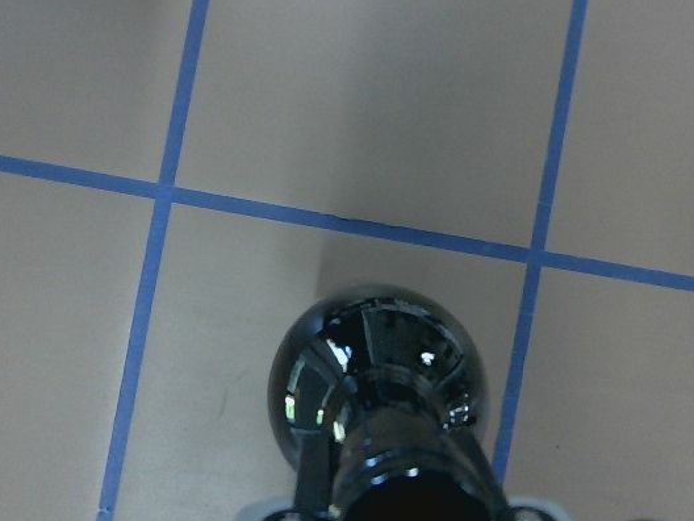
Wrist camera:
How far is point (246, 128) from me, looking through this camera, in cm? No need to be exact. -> 38 centimeters
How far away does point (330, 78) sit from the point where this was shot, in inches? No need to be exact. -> 15 inches
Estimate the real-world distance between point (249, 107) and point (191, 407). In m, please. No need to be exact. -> 0.19 meters
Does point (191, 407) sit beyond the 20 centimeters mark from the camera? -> yes
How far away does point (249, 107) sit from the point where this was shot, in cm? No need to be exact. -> 38 centimeters
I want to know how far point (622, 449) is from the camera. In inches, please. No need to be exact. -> 16 inches
